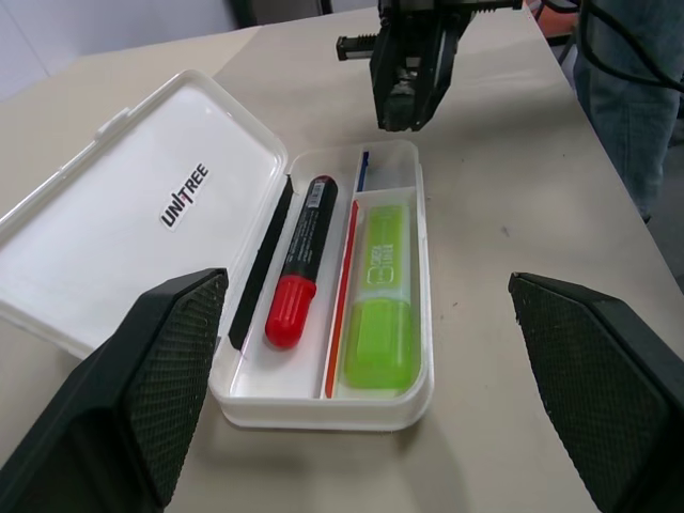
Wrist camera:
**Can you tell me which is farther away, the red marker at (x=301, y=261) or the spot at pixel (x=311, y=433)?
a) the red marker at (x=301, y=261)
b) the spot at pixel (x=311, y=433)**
a) the red marker at (x=301, y=261)

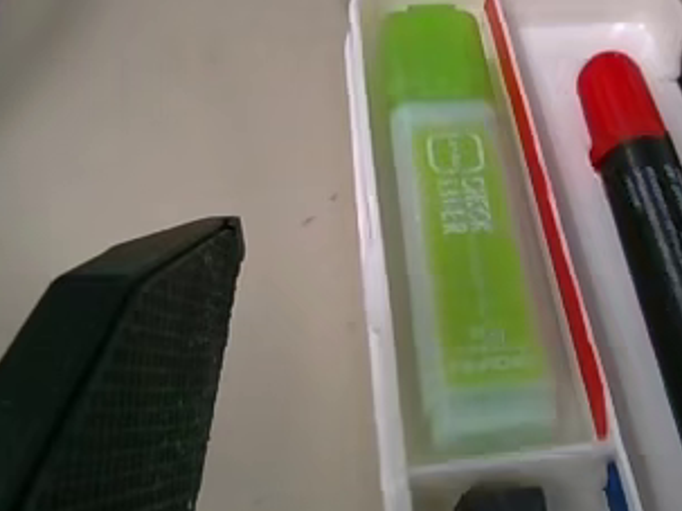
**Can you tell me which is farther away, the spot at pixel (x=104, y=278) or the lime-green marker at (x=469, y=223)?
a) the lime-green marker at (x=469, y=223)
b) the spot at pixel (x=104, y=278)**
a) the lime-green marker at (x=469, y=223)

